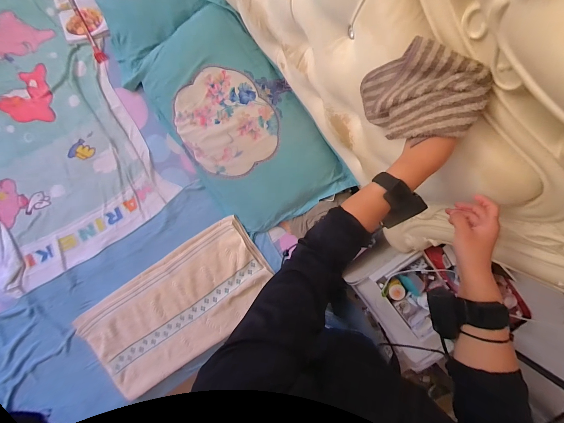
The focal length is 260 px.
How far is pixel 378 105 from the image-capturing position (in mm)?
437

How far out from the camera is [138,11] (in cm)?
78.1

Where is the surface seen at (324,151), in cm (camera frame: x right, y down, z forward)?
(13.8, -19.4, 83.9)

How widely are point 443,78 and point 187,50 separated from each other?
783 millimetres

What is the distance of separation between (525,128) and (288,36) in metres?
0.505

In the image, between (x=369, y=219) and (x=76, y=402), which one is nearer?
(x=369, y=219)

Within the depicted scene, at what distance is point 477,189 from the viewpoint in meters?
0.428

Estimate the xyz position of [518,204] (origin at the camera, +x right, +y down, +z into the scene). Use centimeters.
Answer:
(37.3, -1.1, 40.9)

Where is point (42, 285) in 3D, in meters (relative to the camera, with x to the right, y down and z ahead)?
(-0.830, 0.256, 0.900)

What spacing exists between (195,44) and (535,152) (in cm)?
90.1

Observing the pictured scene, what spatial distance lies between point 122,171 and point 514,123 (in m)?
1.036

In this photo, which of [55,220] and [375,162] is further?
[55,220]

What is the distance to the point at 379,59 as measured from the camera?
0.430m

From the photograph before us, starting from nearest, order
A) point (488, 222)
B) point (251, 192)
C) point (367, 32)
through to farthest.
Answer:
point (488, 222)
point (367, 32)
point (251, 192)

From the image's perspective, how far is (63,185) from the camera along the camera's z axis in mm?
886

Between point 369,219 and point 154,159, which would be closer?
point 369,219

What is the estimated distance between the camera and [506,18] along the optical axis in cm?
27.1

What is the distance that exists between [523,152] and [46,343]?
1.396m

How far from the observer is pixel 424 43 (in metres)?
0.349

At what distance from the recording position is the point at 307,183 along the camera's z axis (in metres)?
0.851

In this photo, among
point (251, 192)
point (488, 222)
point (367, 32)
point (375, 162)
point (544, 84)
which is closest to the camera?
point (544, 84)

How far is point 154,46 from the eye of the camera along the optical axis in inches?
32.48

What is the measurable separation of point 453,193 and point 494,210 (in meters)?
0.079
